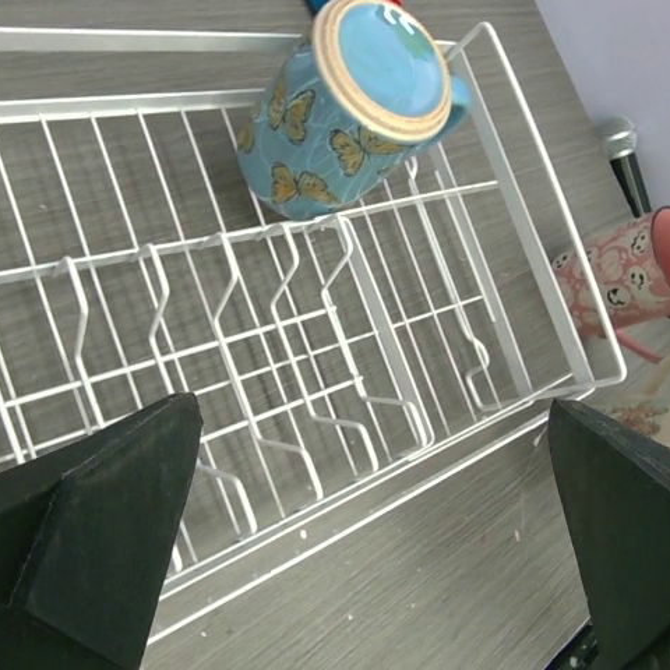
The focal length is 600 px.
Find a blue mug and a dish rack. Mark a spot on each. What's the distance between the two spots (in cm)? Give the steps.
Blue mug: at (363, 101), depth ≈ 29.1 cm
Dish rack: at (346, 331), depth ≈ 44.1 cm
Offset in the image plane ≈ 11.2 cm
Depth offset = 44.1 − 29.1 = 15.0 cm
Total distance = √(offset in the image plane² + depth offset²) = √(11.2² + 15.0²) = 18.7 cm
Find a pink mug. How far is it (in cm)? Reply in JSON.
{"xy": [651, 257], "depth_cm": 47.8}
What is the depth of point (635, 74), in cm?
67.6
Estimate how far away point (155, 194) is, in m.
0.388
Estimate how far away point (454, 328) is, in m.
0.497
